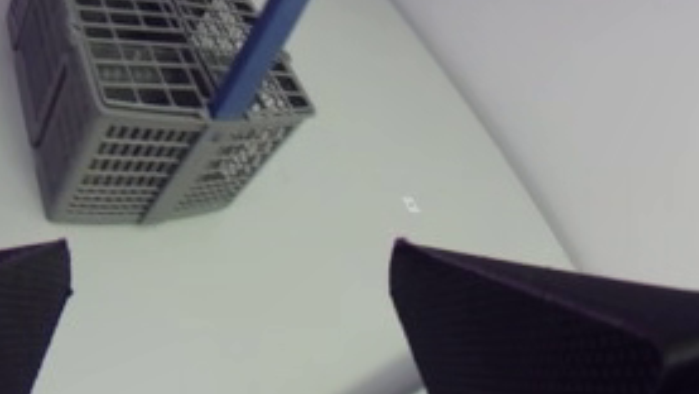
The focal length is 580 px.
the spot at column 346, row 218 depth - 51.4 cm
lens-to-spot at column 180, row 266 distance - 37.8 cm
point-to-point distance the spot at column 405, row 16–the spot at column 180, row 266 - 65.1 cm
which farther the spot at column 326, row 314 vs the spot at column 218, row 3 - the spot at column 326, row 314
